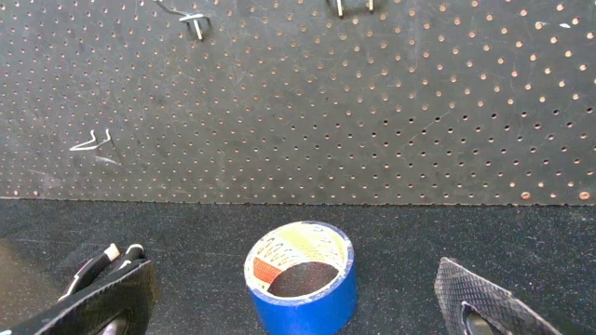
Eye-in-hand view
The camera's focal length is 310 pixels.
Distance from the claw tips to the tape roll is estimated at 13.1cm.
